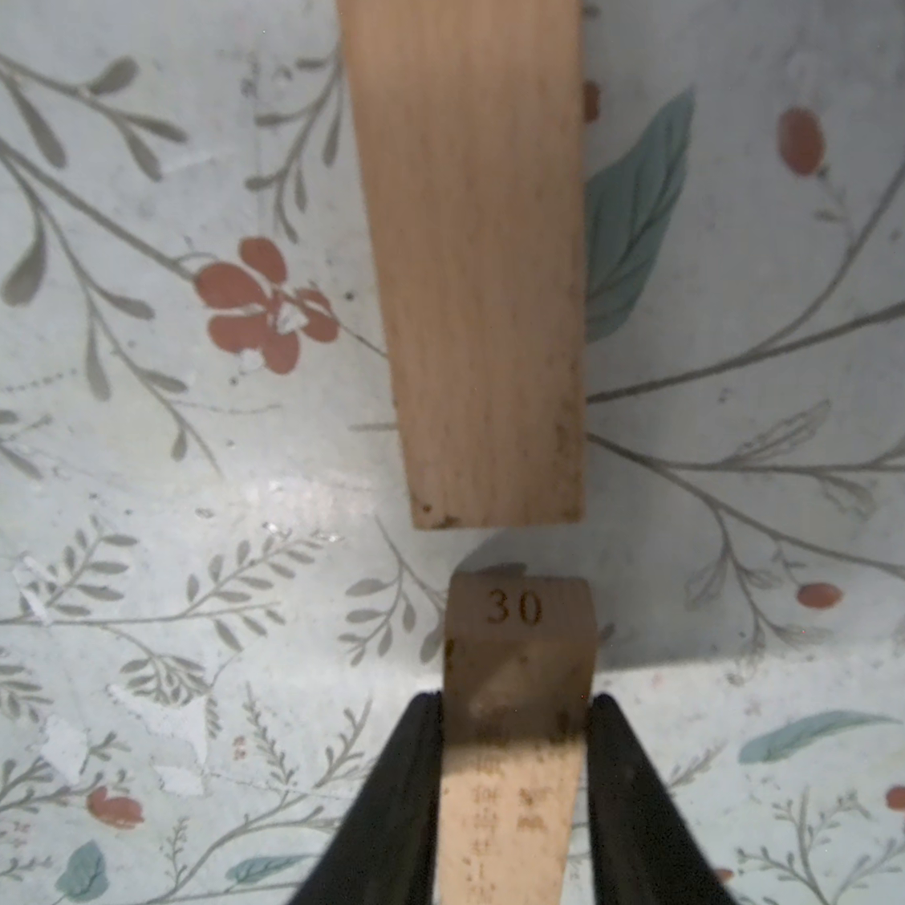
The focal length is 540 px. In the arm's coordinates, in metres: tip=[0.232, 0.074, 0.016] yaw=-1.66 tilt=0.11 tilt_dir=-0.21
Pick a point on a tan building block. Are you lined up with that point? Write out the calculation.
Tan building block: pixel (518, 636)
Spot straight below the gripper: (522, 726)
Offset right in the image ≈ -0.001 m
Offset up in the image ≈ 0.023 m
Image right, in the arm's axes = (cos(yaw), sin(yaw)) = (cos(-1.66), sin(-1.66)) = (-0.089, -0.996)
Image up, in the arm's axes = (-sin(yaw), cos(yaw)) = (0.996, -0.089)
Move = offset right × image right + offset up × image up = -0.001 × (-0.089, -0.996) + 0.023 × (0.996, -0.089) = (0.023, -0.001) m
Goal = tip + move = (0.232, 0.074) + (0.023, -0.001) = (0.255, 0.073) m
Distance to move = √(0.023² + (-0.001)²) = 0.023 m
Lined up (within 0.02 m)? 0.023 ≥ 0.02, so no
